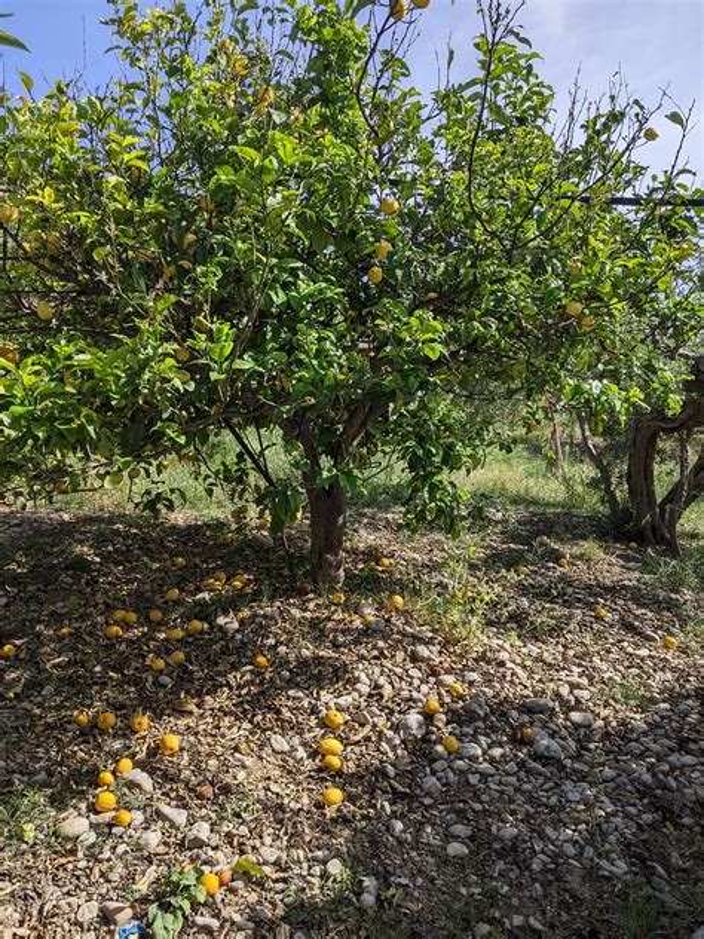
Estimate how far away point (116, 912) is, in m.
1.941
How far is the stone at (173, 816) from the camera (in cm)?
226.0
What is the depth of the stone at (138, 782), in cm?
237.5
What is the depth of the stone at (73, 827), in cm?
218.6
